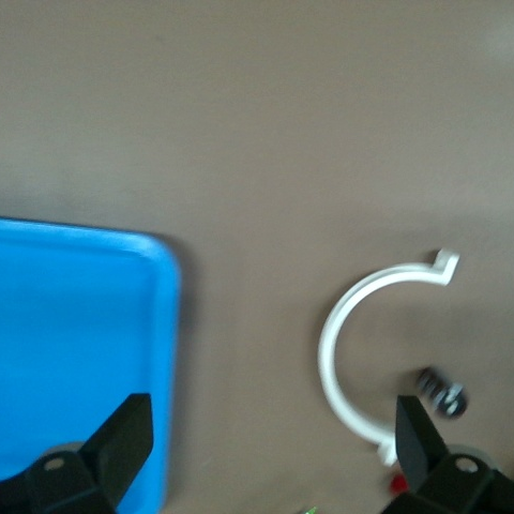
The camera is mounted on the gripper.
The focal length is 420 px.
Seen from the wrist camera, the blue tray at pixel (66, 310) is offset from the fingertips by 192 mm to the left.
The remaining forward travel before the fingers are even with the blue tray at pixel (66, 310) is 194 mm.
